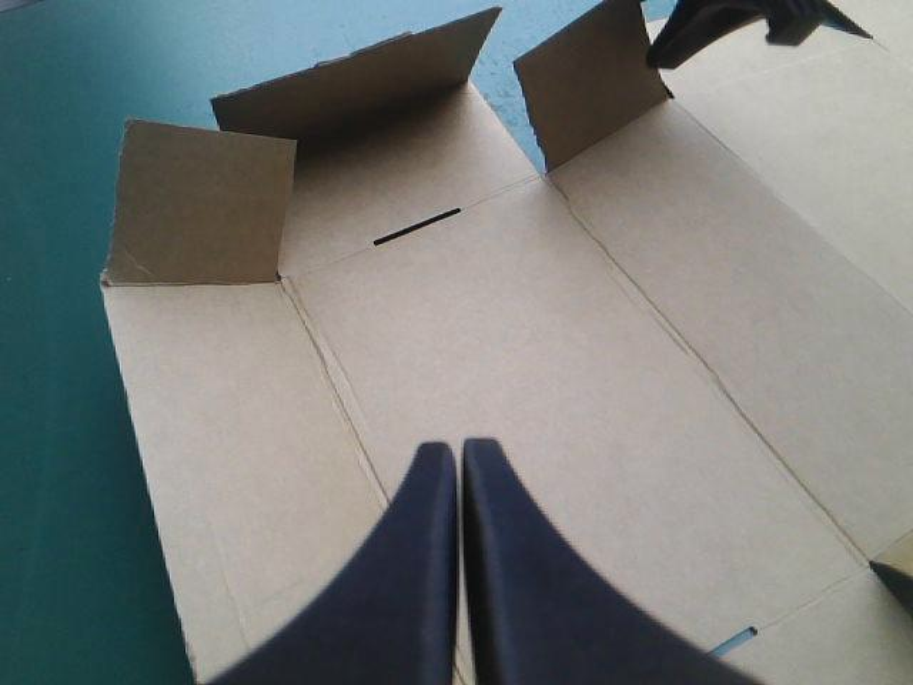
What left-right shift would put the TCP in line with the box at pixel 347,278?
A: right: 6.0 cm
B: left: 6.0 cm
B
40 cm forward along the gripper axis — would that still leave it short of the box at pixel 347,278?
A: Yes
B: No
B
